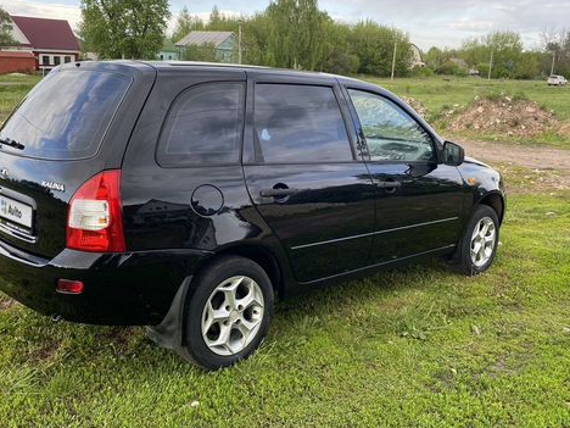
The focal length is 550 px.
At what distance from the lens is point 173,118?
3.05m

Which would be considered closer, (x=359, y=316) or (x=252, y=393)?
(x=252, y=393)

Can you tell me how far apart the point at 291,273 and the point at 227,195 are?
0.77m

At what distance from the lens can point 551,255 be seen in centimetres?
587

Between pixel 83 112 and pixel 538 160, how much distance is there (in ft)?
43.6

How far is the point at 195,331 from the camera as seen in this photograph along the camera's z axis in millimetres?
3107

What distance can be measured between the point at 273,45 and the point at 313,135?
67.3m

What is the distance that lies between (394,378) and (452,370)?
419mm

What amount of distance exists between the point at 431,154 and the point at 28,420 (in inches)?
138

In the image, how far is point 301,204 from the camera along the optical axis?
3.51 metres

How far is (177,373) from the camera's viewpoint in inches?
127

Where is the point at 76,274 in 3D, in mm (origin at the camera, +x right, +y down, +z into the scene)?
(-1062, 309, 2775)

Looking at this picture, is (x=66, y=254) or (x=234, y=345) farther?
(x=234, y=345)

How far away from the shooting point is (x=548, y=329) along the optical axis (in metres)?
4.11

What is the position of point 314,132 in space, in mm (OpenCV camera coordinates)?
(205, -561, 3784)

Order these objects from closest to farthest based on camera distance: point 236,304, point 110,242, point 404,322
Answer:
1. point 110,242
2. point 236,304
3. point 404,322

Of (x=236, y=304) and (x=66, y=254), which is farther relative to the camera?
(x=236, y=304)

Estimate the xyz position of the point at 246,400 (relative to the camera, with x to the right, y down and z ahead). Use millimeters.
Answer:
(-212, 1028, 3017)

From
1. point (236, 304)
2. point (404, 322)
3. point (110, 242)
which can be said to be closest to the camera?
point (110, 242)

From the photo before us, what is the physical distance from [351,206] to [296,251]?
0.56 m

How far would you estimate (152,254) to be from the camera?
289cm

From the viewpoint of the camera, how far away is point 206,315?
3192mm

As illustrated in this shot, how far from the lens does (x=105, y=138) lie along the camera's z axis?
9.37ft
